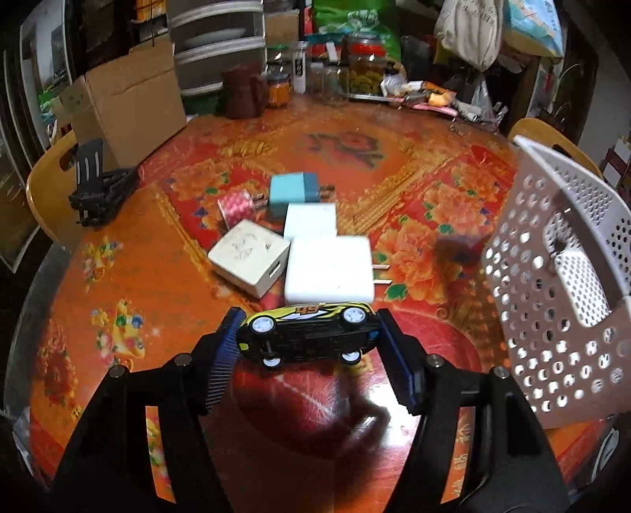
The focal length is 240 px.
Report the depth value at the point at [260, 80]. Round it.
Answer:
around 38 cm
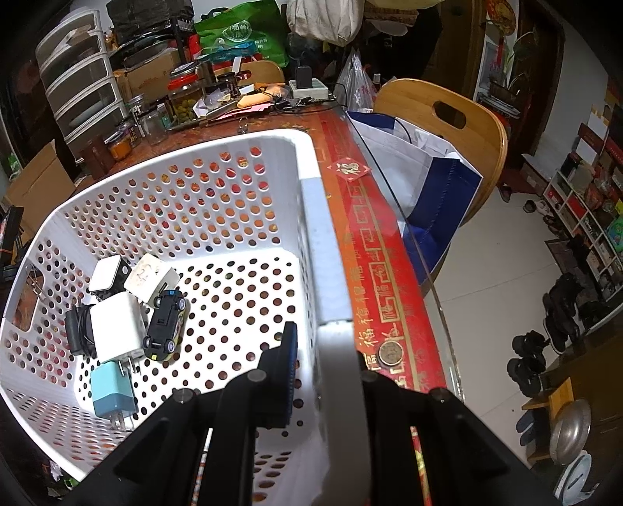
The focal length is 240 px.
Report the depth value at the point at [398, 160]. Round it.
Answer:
around 42 cm
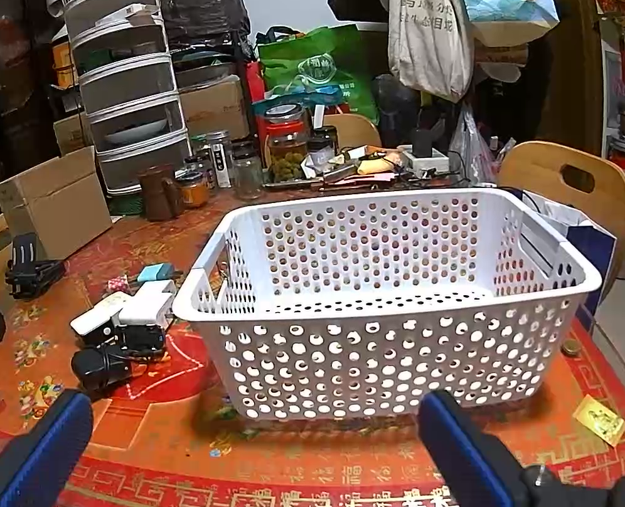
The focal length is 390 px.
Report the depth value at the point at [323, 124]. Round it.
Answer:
around 131 cm
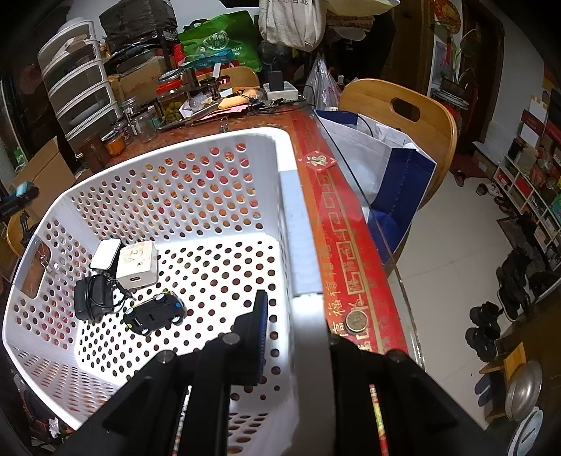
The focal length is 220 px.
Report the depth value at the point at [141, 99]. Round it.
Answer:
around 75 cm
